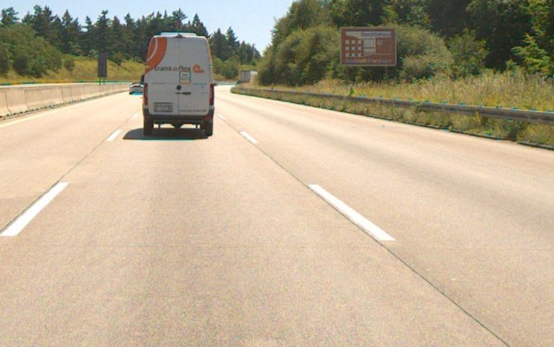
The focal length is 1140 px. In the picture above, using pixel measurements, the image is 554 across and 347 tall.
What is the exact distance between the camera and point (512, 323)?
24.3 feet

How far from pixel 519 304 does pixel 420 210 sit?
5.52 meters

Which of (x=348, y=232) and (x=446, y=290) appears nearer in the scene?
(x=446, y=290)

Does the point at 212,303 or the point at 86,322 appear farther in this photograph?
the point at 212,303

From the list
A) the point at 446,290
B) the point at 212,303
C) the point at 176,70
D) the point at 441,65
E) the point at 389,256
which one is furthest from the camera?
the point at 441,65

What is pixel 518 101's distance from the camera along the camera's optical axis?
34014mm

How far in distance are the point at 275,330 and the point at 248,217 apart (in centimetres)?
552

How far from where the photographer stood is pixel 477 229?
39.2 feet

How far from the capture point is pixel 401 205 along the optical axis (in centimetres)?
1415

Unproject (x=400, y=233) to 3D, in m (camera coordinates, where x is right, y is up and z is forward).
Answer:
(1.22, -0.56, 11.56)

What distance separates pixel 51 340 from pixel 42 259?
3.10 m

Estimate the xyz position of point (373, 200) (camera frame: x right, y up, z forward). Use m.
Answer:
(1.21, -0.32, 14.63)

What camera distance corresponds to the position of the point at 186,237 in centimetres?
1094

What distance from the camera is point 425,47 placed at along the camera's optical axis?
7723 centimetres

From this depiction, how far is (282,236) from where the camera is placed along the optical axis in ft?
36.3

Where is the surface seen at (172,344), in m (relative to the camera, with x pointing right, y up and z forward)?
(-0.61, -0.94, 6.66)

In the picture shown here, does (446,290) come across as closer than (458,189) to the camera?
Yes

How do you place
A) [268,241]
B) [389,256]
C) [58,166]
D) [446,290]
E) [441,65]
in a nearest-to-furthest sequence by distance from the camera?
[446,290]
[389,256]
[268,241]
[58,166]
[441,65]

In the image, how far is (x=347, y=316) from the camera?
7.39m

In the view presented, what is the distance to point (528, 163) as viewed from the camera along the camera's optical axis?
69.5ft

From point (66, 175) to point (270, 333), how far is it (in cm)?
1116

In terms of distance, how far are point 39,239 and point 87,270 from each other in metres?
1.72

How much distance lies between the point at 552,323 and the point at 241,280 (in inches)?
92.8
